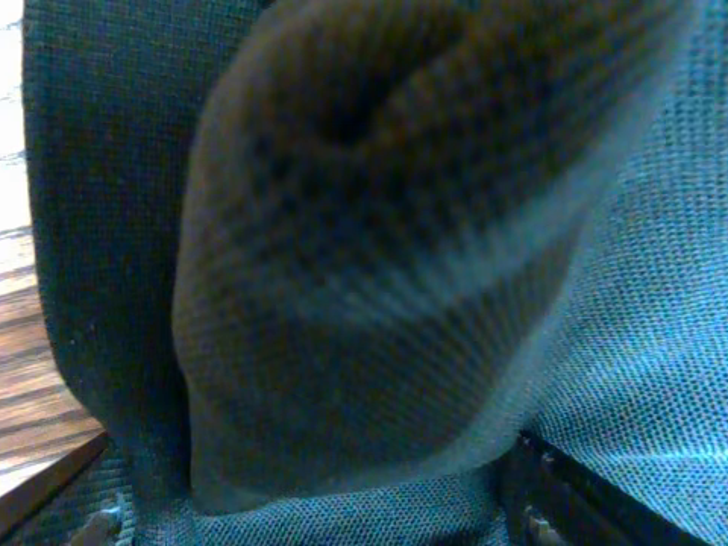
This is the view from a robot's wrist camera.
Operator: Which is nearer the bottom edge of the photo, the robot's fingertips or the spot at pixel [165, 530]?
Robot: the spot at pixel [165, 530]
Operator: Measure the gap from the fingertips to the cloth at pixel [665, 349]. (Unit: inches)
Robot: 2.4 in
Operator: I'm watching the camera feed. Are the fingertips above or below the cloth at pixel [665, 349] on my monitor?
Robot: below
